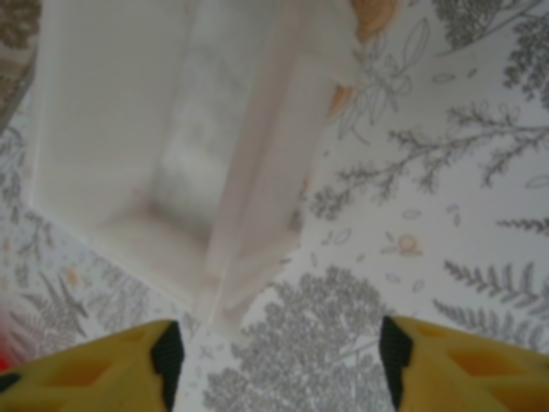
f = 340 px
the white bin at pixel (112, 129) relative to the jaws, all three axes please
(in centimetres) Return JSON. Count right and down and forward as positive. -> {"right_cm": -9.0, "down_cm": -3.3, "forward_cm": 11.4}
